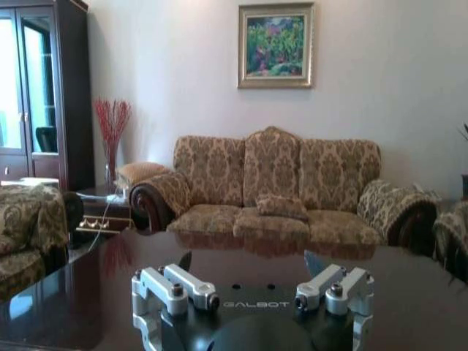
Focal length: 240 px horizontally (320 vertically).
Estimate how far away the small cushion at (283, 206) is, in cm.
193.5
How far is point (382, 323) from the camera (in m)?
0.757
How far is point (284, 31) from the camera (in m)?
2.519
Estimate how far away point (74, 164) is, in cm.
262.6
